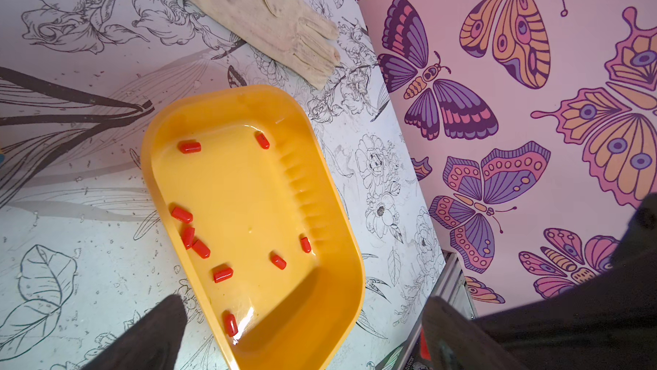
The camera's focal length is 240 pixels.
the pale glove located at [270, 14] z-depth ... 34.6 centimeters
wrist-cam end effector alignment to the pale glove located at [270, 14] ... Left: 4.9 centimeters and up: 11.8 centimeters
